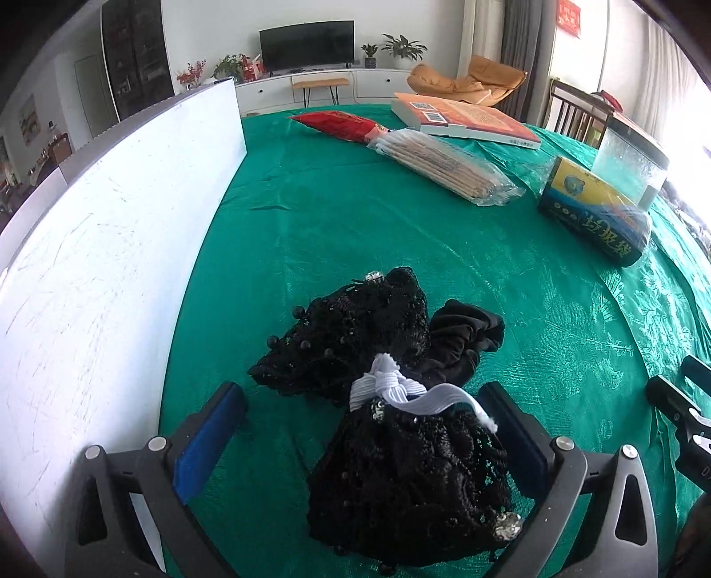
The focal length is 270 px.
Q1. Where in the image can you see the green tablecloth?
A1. (356, 214)

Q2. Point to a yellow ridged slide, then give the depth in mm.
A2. Not in this picture.

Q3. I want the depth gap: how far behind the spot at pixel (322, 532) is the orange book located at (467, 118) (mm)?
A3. 222

